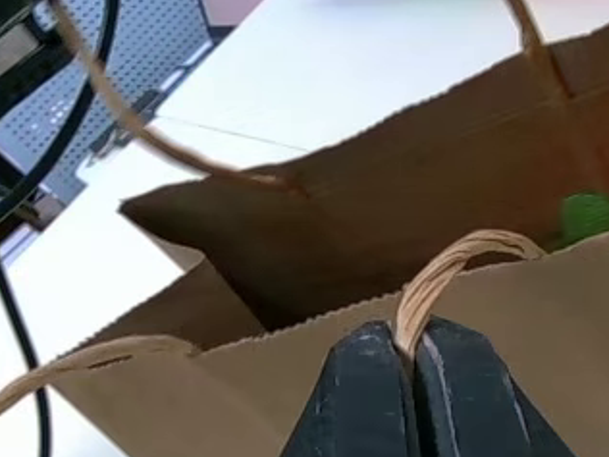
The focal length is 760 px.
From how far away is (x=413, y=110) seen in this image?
224 mm

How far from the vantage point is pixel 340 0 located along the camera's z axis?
683mm

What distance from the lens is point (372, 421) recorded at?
2.76 inches

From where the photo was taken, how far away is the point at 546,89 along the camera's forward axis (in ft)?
0.67

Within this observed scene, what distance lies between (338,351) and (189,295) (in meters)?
0.17

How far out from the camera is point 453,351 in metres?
0.08

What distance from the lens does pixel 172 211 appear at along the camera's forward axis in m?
0.27

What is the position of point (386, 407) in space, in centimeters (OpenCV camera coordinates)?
(0.8, 1.7, 7.2)

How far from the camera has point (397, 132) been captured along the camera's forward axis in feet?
0.75

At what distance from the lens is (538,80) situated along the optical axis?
0.669 feet

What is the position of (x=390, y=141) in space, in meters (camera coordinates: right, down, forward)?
(0.026, -0.026, 0.233)

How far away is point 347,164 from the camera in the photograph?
0.24 meters

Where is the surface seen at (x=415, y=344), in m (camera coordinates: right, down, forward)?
(0.013, 0.013, 0.086)
